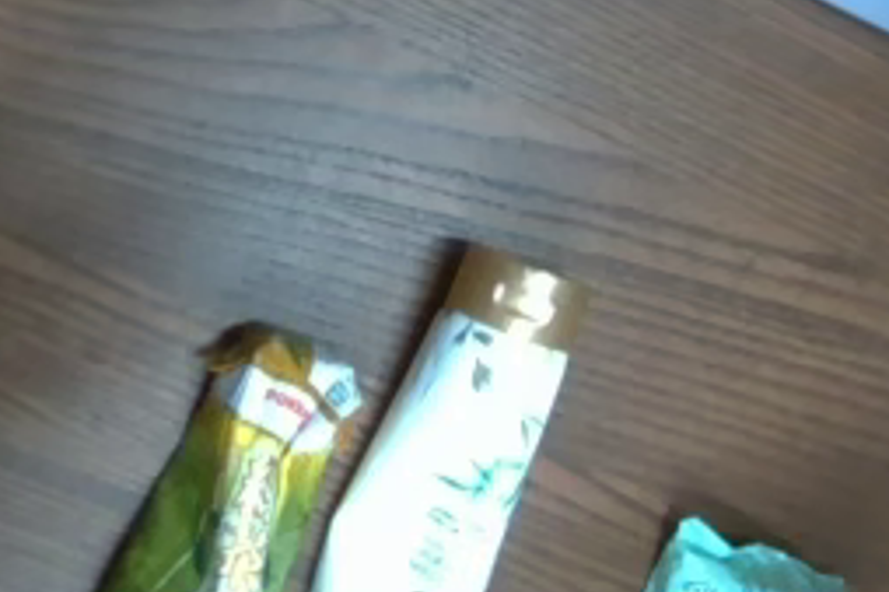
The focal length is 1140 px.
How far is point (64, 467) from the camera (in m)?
0.41
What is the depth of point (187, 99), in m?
0.42
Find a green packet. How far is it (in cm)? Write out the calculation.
Location: (194, 590)
Opposite edges: (150, 499), (296, 556)
Apparent size = sqrt((296 - 150)^2 + (556 - 499)^2) = 157 px
Real size ≈ 5.6 cm
Distance = focal length * real size / apparent size = 1140 * 5.6 / 157 = 40.7 cm
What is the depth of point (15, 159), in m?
0.41
